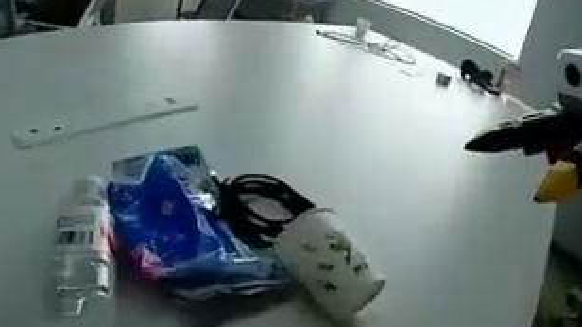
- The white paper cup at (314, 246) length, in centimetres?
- Around 9.3 centimetres
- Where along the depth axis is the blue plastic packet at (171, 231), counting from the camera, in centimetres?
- Around 33.6 centimetres
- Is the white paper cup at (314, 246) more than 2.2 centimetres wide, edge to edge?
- Yep
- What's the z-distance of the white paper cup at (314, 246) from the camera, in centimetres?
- Around 32.1 centimetres
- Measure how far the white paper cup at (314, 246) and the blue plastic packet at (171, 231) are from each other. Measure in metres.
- Around 0.121 metres
